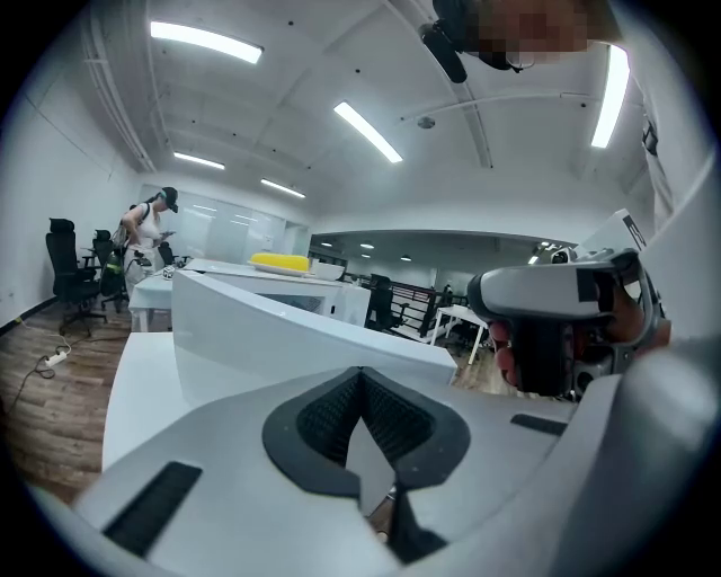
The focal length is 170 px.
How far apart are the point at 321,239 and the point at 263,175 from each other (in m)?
2.751

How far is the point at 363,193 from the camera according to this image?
4.051 m

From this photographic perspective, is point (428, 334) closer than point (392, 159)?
No

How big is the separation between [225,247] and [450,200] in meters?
5.546

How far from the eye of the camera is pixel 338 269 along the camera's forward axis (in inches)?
19.30

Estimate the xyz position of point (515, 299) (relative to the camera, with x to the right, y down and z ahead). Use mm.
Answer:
(80, 7, 70)

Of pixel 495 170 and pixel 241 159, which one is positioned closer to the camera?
pixel 495 170

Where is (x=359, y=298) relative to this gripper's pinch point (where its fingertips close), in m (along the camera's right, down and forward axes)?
(-0.007, -0.020, 0.368)

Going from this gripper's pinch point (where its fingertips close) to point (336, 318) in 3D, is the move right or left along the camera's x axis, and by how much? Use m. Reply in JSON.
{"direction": "left", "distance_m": 0.071}

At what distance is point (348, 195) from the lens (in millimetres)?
4392

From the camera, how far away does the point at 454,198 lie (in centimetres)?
267.1

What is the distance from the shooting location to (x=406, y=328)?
357.3 centimetres

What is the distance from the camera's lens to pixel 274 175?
4.202 meters

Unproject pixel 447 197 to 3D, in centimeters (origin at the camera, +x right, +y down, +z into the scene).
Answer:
(163.8, -165.2, 274.8)

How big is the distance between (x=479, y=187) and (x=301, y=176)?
15.062 feet

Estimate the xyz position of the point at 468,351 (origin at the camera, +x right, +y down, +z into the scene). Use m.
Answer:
(2.080, 1.244, 2.829)

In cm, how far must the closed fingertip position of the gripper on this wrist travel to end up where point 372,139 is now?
254.1

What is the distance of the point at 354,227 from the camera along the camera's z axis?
426.4 cm

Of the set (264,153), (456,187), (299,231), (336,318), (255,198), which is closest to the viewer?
(336,318)

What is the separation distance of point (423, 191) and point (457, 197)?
73.1cm

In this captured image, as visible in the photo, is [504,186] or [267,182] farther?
[267,182]

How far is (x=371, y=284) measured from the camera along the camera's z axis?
2325mm

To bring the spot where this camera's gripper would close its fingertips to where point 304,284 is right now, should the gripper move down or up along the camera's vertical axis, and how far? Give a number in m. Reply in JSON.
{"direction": "up", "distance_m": 0.058}

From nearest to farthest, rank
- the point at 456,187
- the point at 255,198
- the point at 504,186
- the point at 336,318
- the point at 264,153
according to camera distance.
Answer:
1. the point at 336,318
2. the point at 504,186
3. the point at 456,187
4. the point at 264,153
5. the point at 255,198

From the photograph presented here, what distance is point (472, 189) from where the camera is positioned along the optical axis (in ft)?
8.028

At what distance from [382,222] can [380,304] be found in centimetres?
225.0

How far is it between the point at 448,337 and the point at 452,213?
8.597 feet
